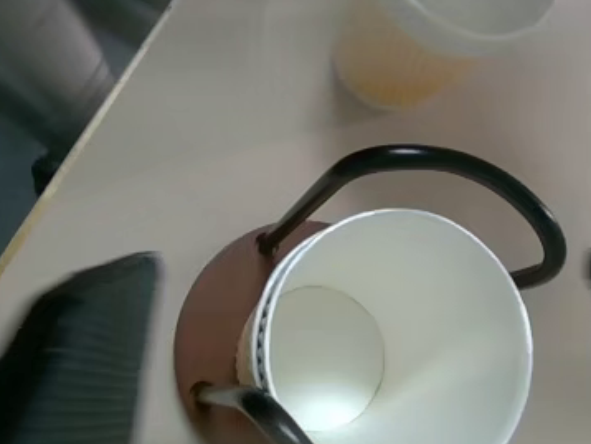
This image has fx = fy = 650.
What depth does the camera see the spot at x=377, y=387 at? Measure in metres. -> Depth: 0.267 metres.
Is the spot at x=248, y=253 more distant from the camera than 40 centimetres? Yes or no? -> No.
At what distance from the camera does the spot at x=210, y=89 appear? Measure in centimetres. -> It's roughly 29.2 centimetres from the lens.
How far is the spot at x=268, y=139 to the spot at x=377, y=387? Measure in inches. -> About 4.6 inches.
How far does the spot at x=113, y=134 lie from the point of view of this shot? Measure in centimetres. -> It's 27.5 centimetres away.
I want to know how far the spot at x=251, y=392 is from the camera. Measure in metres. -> Roughly 0.149 metres.
